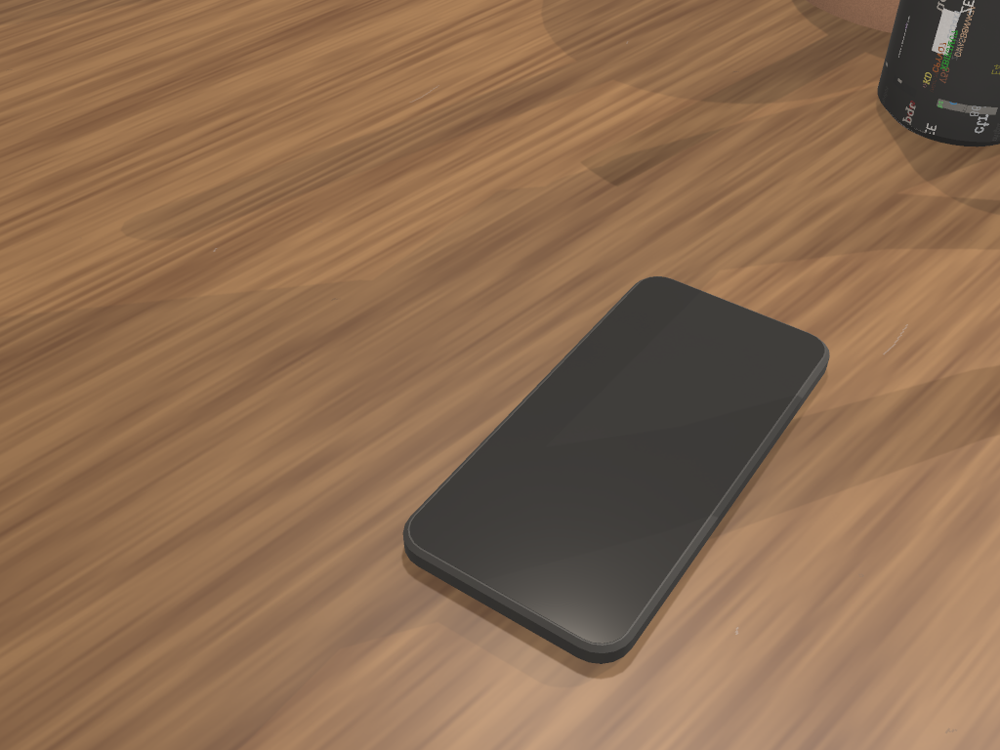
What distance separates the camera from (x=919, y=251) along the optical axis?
1.462 ft

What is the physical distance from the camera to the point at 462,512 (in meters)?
0.335

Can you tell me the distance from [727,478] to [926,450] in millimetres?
72

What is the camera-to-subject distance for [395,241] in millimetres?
449

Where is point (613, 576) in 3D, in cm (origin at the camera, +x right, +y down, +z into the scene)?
(3.2, 5.7, 31.8)

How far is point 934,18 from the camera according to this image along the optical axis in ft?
1.552

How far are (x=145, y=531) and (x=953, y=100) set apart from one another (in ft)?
1.225

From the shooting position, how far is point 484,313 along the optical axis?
41.6 centimetres

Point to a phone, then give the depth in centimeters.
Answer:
(617, 467), 34.9 centimeters

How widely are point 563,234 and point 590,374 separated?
0.092 m

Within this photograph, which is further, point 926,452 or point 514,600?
point 926,452

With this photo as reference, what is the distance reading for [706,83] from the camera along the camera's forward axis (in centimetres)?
54.5

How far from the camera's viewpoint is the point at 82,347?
0.401 meters

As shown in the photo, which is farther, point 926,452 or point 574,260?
point 574,260

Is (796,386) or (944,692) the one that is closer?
(944,692)

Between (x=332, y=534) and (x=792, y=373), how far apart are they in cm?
16.2

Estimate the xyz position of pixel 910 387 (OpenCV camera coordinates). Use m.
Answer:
(0.141, 0.004, 0.388)

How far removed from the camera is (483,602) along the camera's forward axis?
0.319m
